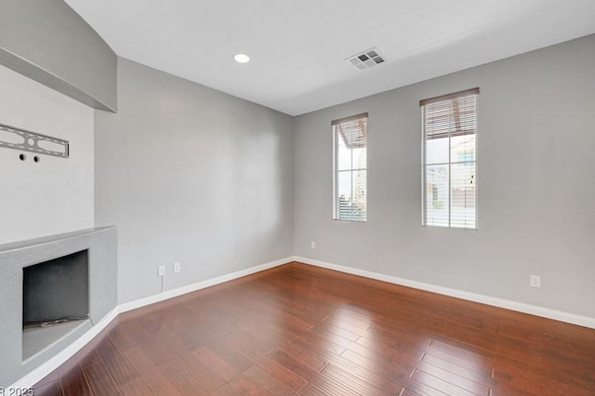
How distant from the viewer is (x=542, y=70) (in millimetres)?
2773

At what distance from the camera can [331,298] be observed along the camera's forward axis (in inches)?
130

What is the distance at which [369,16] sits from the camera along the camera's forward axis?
2.23 metres

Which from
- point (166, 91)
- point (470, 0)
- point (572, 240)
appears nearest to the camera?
point (470, 0)

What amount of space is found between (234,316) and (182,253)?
1.19m

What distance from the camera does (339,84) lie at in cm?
366

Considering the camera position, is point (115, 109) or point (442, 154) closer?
point (115, 109)

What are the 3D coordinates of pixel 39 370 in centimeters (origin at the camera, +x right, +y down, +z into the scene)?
(-184, 123, 182)

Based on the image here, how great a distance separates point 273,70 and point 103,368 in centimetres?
339

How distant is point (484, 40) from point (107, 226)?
439 centimetres

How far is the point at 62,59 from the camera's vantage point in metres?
2.05

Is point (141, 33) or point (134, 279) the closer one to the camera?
point (141, 33)

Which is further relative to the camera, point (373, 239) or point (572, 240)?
point (373, 239)

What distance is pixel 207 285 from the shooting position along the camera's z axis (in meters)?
3.66

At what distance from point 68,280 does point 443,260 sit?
13.7ft

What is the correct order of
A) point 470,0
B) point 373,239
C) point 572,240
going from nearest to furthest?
1. point 470,0
2. point 572,240
3. point 373,239

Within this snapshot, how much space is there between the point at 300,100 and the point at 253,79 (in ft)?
3.60

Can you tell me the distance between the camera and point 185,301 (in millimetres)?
3147

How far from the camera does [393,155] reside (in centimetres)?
385

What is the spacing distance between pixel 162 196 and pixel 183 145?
2.42ft

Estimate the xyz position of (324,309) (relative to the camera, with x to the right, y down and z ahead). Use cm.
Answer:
(31, 129, 300)

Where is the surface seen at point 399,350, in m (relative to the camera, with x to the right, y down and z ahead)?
(0.86, 1.29, 2.21)

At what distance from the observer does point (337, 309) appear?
299cm
